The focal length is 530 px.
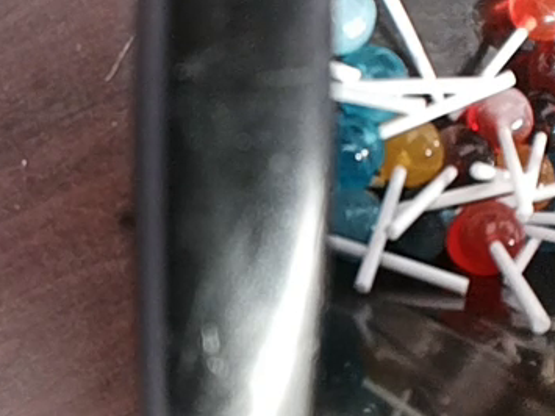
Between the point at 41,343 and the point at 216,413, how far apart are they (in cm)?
14.5

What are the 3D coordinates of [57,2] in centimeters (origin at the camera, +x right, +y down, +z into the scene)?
(-6.9, -6.8, 15.1)

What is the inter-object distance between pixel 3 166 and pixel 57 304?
48mm

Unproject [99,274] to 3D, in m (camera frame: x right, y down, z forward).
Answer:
(-0.056, 0.021, 0.159)

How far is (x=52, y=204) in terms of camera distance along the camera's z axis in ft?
0.506

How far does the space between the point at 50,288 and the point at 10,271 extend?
0.048 feet

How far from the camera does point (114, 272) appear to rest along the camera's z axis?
160 millimetres

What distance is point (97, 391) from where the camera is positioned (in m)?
0.160

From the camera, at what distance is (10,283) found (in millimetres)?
152

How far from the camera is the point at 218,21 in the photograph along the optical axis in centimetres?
3.2

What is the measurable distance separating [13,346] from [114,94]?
89mm

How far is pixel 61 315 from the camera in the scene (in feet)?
0.513

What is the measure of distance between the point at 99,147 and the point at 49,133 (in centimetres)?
1.7

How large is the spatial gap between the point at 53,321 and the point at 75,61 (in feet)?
0.276

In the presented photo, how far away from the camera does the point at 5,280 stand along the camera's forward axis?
15.1 centimetres

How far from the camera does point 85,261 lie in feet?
0.517

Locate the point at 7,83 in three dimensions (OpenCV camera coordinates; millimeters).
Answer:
(-85, -41, 149)

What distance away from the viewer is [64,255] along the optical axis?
0.156 meters
